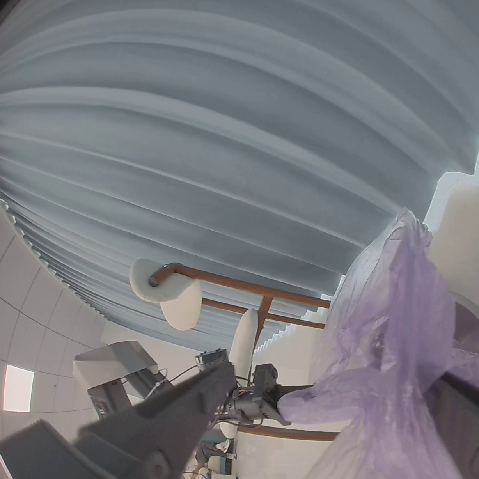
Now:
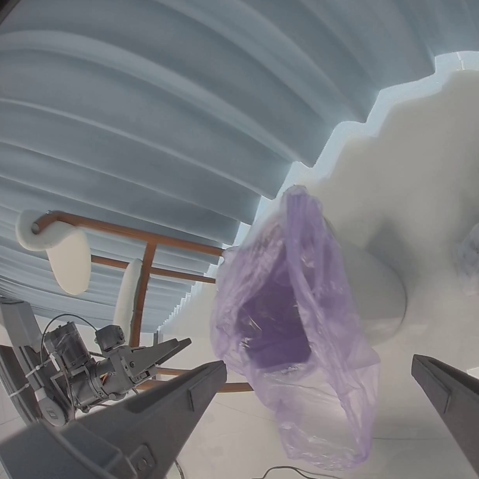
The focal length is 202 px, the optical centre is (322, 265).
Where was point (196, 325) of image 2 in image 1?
[291, 359]
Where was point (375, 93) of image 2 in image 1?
[477, 139]
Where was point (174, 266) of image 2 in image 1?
[275, 309]
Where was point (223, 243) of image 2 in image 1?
[323, 293]
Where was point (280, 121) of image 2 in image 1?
[387, 179]
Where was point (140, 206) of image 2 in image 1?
[248, 258]
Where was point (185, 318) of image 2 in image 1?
[276, 353]
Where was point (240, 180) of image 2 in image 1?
[347, 236]
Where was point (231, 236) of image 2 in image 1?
[332, 288]
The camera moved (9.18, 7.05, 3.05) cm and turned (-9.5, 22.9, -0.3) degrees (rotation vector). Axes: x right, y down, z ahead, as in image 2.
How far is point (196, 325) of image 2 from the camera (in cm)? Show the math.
Same point in image 1: (291, 359)
Lens distortion: too large to triangulate
Estimated depth ≈ 126.7 cm
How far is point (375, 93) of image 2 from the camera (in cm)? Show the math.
Same point in image 1: (477, 139)
Lens distortion: too large to triangulate
Estimated depth ≈ 48.6 cm
